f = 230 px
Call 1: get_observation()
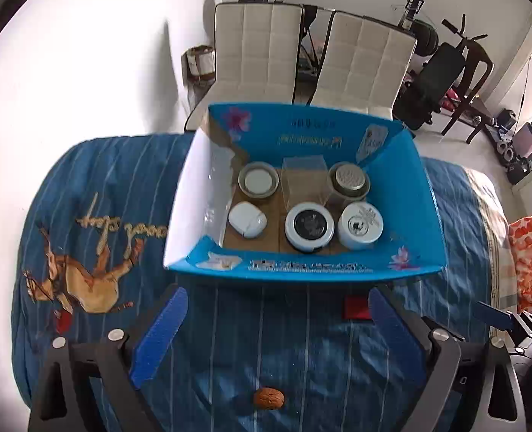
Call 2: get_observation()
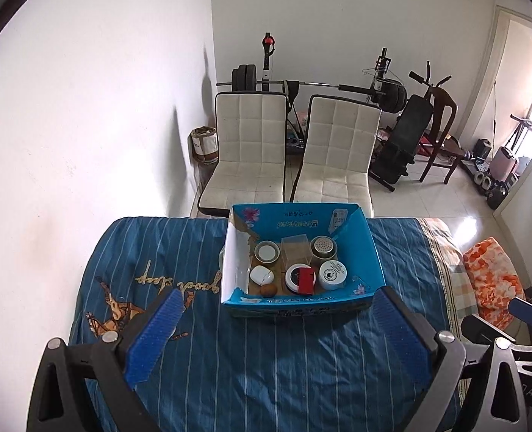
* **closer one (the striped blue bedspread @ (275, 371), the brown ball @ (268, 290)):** The striped blue bedspread
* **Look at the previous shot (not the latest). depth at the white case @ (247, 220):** 33.6 centimeters
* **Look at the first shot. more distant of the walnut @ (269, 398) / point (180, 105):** Point (180, 105)
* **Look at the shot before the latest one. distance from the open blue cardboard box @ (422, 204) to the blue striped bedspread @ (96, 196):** 56.5 centimeters
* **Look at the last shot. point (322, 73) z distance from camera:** 180.0 centimeters
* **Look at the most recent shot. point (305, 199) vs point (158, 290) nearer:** Point (158, 290)
